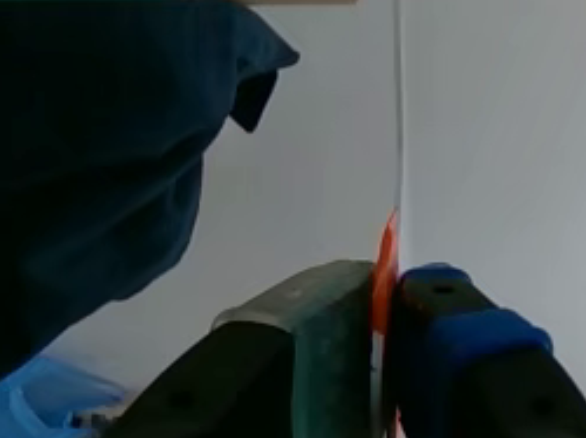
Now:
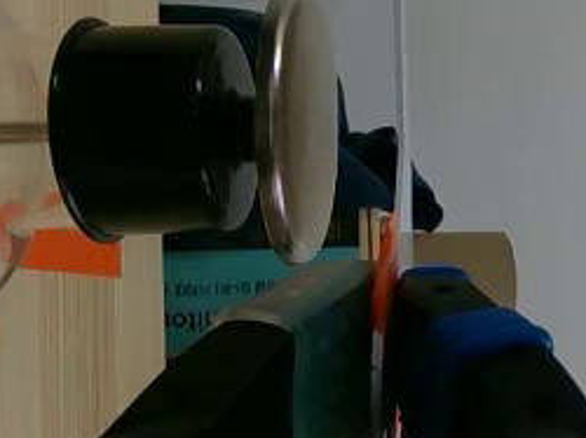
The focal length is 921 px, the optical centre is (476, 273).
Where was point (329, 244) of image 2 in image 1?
out of view
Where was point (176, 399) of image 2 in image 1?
on the gripper
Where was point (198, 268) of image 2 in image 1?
out of view
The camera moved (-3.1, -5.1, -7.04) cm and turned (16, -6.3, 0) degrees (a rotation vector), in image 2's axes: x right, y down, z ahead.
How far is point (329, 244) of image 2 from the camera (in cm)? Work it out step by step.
In image 1: out of view, so can't triangulate
Estimated depth ≈ 60.5 cm
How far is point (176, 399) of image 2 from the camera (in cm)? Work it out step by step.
In image 1: it moves with the camera, so can't triangulate
Estimated depth ≈ 8.6 cm
